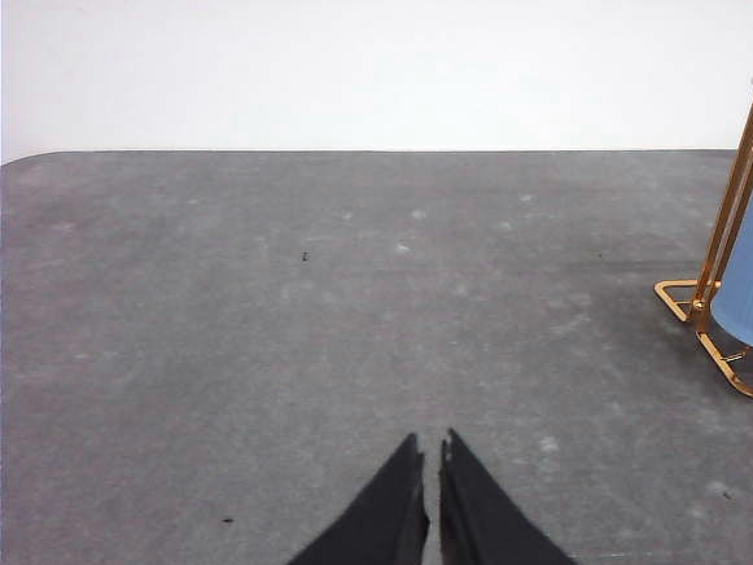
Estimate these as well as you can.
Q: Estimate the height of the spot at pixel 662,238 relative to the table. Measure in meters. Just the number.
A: 0.000
